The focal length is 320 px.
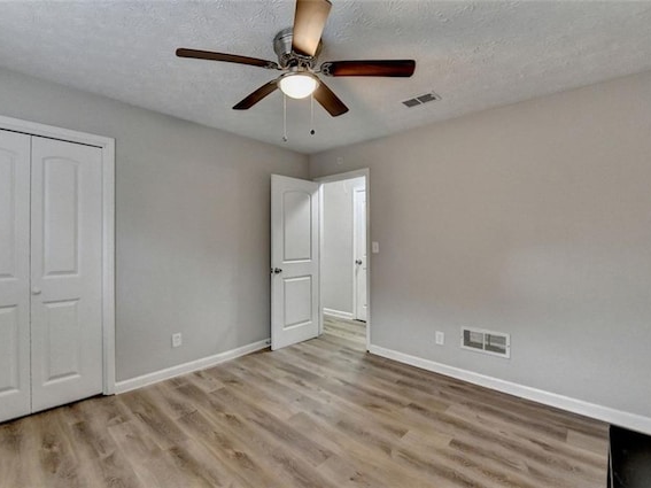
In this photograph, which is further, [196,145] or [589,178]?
[196,145]

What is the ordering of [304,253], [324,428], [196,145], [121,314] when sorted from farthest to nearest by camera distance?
[304,253] → [196,145] → [121,314] → [324,428]

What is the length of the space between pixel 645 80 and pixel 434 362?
2.70 m

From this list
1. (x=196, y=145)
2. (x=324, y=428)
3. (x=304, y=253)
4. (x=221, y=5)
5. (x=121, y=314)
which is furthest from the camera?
(x=304, y=253)

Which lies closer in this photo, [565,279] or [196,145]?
[565,279]

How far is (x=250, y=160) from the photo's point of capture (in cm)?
364

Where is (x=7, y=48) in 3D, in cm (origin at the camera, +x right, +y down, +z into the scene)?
(-197, -121, 192)

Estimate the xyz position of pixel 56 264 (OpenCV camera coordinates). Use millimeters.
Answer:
(-2048, 158, 2363)

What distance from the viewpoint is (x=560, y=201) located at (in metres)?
2.53

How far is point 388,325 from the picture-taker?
352cm

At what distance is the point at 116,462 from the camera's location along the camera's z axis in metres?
1.82

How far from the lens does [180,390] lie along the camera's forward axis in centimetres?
271

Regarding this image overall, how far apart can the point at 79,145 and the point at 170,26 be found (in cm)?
137

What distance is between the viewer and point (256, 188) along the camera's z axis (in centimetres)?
369

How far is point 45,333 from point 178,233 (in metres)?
1.24

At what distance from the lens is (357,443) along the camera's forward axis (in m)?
2.04

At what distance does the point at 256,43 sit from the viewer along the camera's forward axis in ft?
6.18

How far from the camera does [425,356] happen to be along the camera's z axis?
3.24m

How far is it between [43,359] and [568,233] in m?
4.07

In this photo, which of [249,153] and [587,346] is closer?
[587,346]

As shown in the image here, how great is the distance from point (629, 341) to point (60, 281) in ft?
13.7

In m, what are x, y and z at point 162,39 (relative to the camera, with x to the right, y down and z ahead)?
(-0.96, -1.20, 1.84)

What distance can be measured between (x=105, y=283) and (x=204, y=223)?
1022mm
